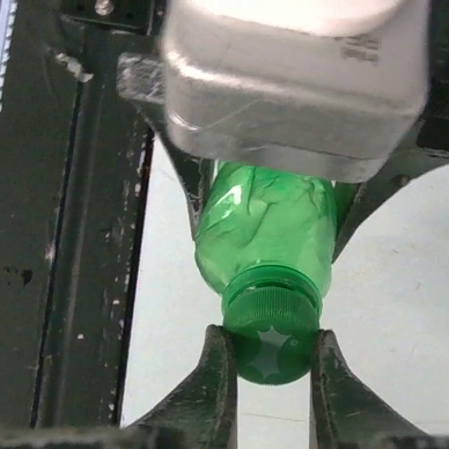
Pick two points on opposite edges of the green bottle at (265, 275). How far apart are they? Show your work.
Actual size ≈ 5.1 cm
Endpoints: (197, 264), (328, 287)
Apparent size = √((328 - 197)² + (287 - 264)²) = 133 px
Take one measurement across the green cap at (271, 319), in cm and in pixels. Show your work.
Actual size ≈ 2.9 cm
Endpoints: (260, 285), (291, 381)
Apparent size = √((291 - 260)² + (381 - 285)²) = 101 px
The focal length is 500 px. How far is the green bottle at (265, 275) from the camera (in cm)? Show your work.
Distance from the camera = focal length × actual size / apparent size = 500 × 5.1 / 133 = 19.2 cm
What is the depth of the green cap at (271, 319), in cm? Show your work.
Distance from the camera = focal length × actual size / apparent size = 500 × 2.9 / 101 = 14.4 cm
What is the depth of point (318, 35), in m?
0.07
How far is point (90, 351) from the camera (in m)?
0.40
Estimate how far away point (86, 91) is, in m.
0.41
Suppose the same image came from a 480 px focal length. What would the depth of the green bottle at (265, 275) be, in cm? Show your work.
Distance from the camera = focal length × actual size / apparent size = 480 × 5.1 / 133 = 18.4 cm
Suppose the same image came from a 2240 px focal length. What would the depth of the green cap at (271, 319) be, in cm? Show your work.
Distance from the camera = focal length × actual size / apparent size = 2240 × 2.9 / 101 = 64.3 cm
